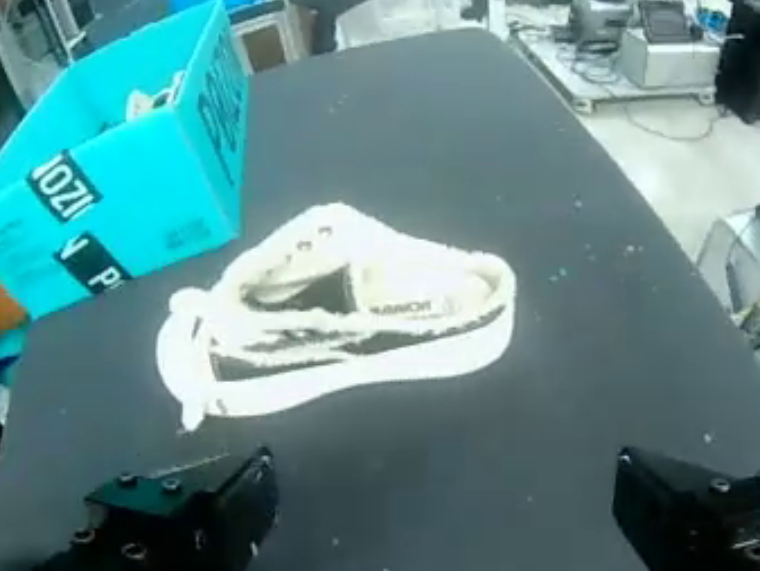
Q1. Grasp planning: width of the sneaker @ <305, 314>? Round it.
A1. approximately 12 cm

